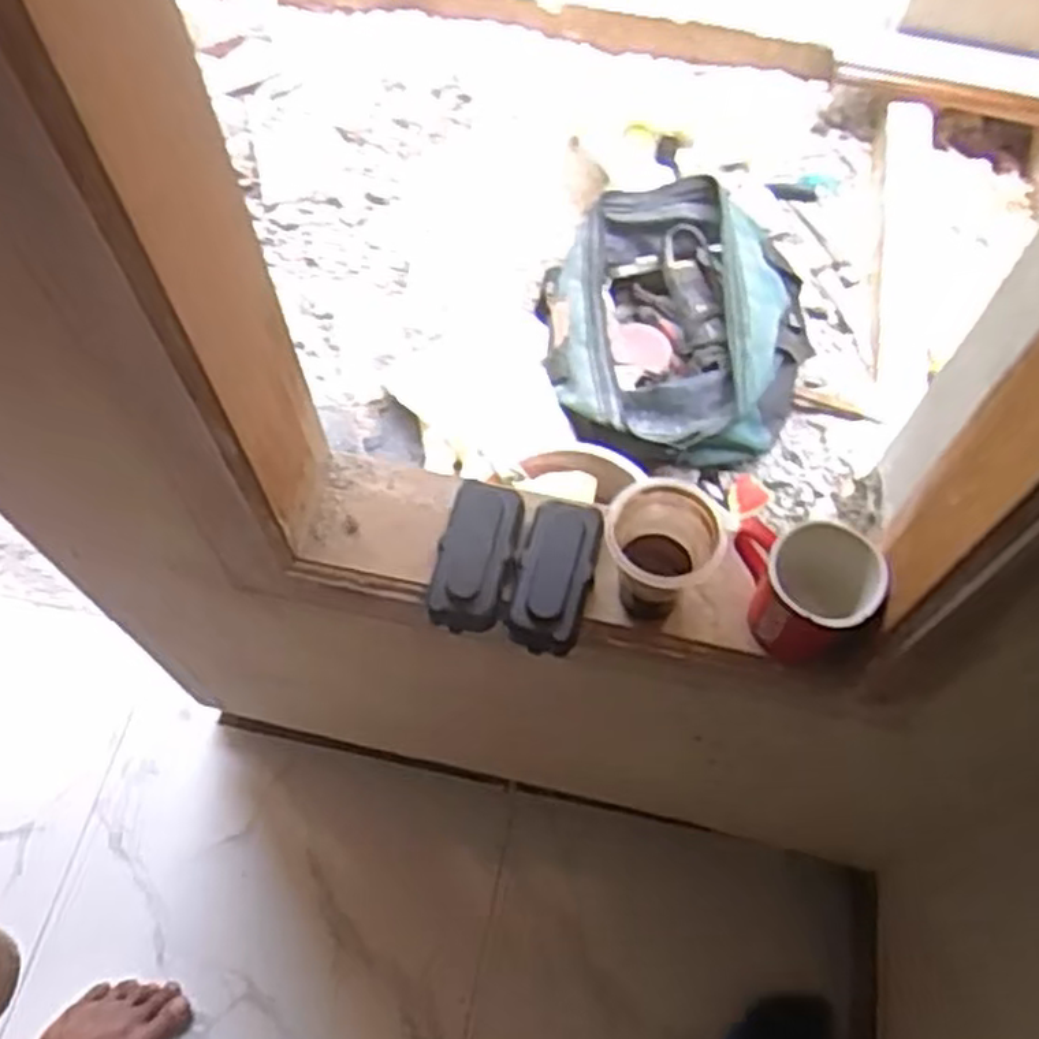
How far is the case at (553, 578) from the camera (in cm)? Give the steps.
Edge pixels: (568, 502), (538, 654)
Real span ≈ 10.5 cm
Span in the image = √((568 - 538)² + (654 - 502)²) = 155 px
Focal length ≈ 940 px
Depth = focal length · real span / span in the image = 940 · 10.5 / 155 = 63.7 cm
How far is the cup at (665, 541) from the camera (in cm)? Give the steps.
Edge pixels: (663, 478), (663, 619)
Real span ≈ 9.2 cm
Span in the image = 619 - 478 = 141 px
Depth = focal length · real span / span in the image = 940 · 9.2 / 141 = 61.3 cm
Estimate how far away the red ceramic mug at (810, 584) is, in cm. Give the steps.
Edge pixels: (817, 520), (817, 662)
Real span ≈ 9.0 cm
Span in the image = 662 - 520 = 142 px
Depth = focal length · real span / span in the image = 940 · 9.0 / 142 = 59.6 cm
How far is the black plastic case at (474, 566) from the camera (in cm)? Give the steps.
Edge pixels: (492, 484), (455, 632)
Real span ≈ 10.5 cm
Span in the image = √((492 - 455)² + (632 - 484)²) = 153 px
Depth = focal length · real span / span in the image = 940 · 10.5 / 153 = 64.5 cm
